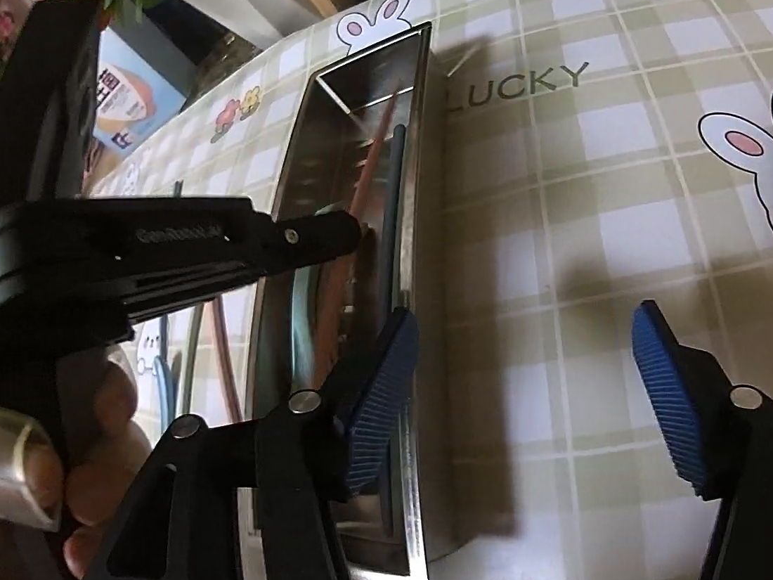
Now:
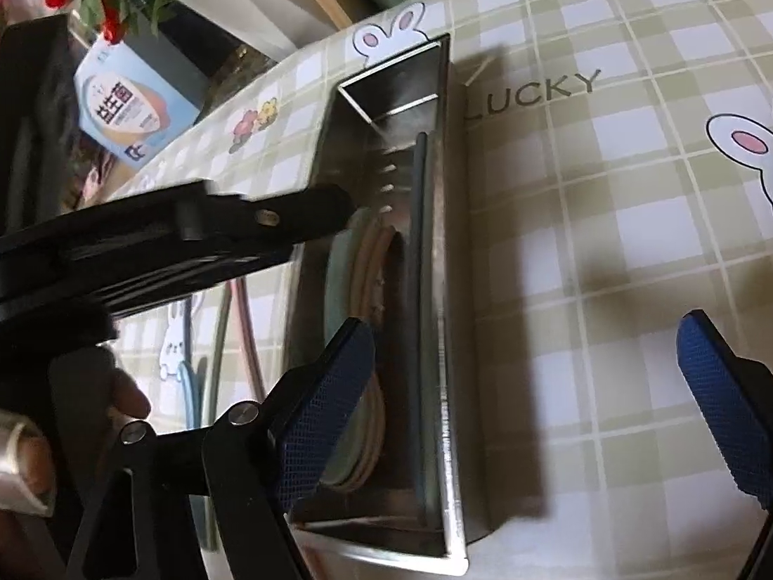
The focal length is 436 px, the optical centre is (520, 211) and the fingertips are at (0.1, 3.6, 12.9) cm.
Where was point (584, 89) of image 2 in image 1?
[570, 83]
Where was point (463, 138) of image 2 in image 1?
[442, 131]
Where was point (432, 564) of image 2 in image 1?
out of view
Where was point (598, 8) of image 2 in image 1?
out of view
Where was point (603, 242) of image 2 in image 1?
[585, 246]
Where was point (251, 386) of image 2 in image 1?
[222, 384]
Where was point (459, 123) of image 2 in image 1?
[438, 115]
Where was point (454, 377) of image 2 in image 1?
[421, 383]
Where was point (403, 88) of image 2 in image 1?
[383, 78]
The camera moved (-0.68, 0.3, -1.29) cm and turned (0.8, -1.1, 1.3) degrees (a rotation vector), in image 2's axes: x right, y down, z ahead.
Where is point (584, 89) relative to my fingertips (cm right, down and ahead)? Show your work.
In image 1: (570, 83)
Lens distortion: small
Without the rotation = (570, 83) rotated by (-0.8, 1.1, -1.3) degrees = (575, 88)
Disparity in x = 575 − 584 = -9 px, too small to triangulate
Estimated depth ≈ 25.4 cm
Right of the camera ≈ 3.8 cm
Down from the camera ≈ -7.3 cm
From the fingertips = (right, down, depth) − fingertips = (3.8, -7.3, 25.4) − (0.1, 3.6, 12.9) = (3.7, -10.9, 12.5) cm
Between the fingers? no
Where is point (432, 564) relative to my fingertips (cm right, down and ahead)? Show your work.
In image 1: out of view, so can't triangulate
Estimated depth ≈ 11.7 cm
Right of the camera ≈ -3.2 cm
Down from the camera ≈ 12.9 cm
From the fingertips = (right, down, depth) − fingertips = (-3.2, 12.9, 11.7) − (0.1, 3.6, 12.9) = (-3.3, 9.3, -1.2) cm
Between the fingers? no
